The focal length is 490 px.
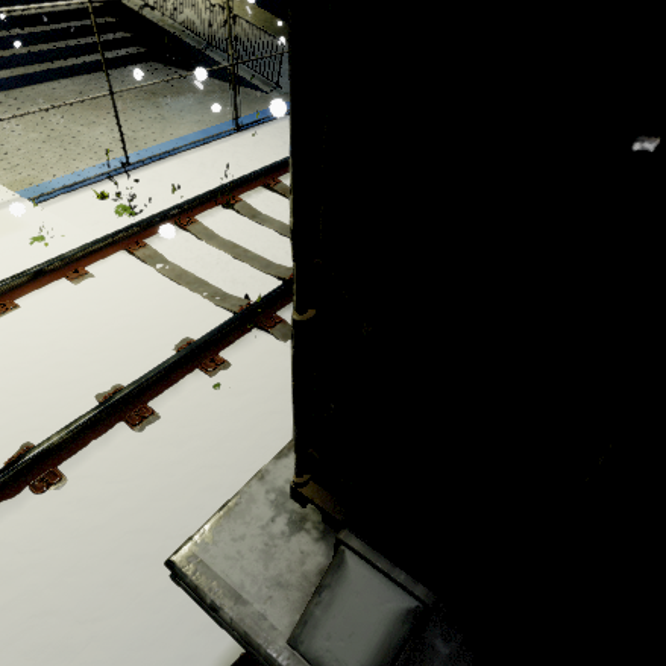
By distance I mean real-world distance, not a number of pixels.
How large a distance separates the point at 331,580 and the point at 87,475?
2662 millimetres

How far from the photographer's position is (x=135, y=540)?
2.99 m

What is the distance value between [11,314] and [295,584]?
4396 mm

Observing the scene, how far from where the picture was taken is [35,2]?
11656 millimetres

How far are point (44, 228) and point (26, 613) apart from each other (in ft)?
14.9

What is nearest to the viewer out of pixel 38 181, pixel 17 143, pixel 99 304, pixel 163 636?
pixel 163 636

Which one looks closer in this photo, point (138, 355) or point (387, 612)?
point (387, 612)

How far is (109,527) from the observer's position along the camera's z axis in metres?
3.05

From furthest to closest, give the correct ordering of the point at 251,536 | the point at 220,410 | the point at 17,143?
the point at 17,143, the point at 220,410, the point at 251,536

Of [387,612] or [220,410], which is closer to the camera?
[387,612]

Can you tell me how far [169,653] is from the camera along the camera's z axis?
252cm

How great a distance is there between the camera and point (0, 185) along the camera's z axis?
6.66 meters

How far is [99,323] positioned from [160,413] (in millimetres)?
1345

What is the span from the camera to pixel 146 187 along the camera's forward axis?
23.5 feet

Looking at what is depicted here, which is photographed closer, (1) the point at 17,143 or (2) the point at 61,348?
(2) the point at 61,348

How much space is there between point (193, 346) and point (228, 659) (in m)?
2.37

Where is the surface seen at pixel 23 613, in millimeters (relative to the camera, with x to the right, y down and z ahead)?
(-1765, 1601, 2634)

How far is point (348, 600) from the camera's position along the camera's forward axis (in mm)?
1302

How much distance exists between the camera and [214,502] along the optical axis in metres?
3.23

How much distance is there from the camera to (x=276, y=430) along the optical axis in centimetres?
372

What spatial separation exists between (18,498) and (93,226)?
400 centimetres

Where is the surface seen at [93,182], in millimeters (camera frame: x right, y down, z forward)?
(-3507, -2169, 7147)

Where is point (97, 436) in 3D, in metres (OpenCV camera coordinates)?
(-1.77, 0.78, 3.57)
